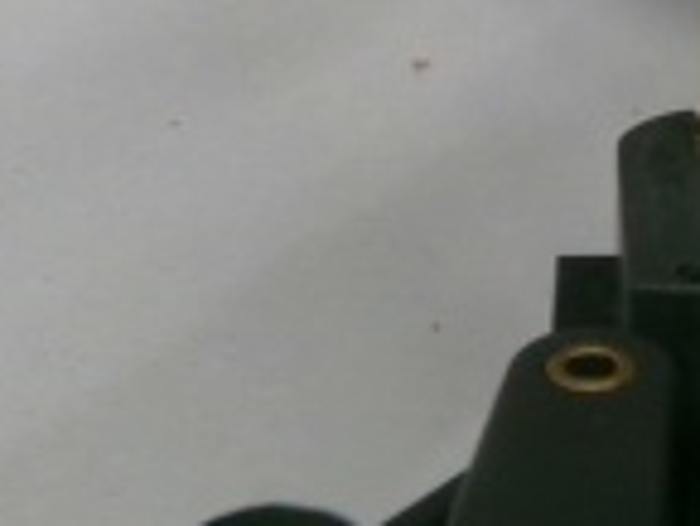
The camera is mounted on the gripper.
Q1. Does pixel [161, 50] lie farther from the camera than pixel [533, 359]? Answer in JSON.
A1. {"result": true}

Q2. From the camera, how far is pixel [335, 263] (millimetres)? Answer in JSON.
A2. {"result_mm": 152}

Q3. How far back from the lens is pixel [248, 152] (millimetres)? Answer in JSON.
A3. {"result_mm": 161}

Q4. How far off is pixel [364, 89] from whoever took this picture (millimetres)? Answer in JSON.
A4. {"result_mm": 163}

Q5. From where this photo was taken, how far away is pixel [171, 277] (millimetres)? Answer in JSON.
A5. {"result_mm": 155}

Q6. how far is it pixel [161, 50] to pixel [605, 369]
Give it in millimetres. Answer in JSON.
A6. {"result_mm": 116}

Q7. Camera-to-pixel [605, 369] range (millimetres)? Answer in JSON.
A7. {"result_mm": 73}

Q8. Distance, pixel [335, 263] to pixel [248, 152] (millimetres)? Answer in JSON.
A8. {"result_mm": 23}

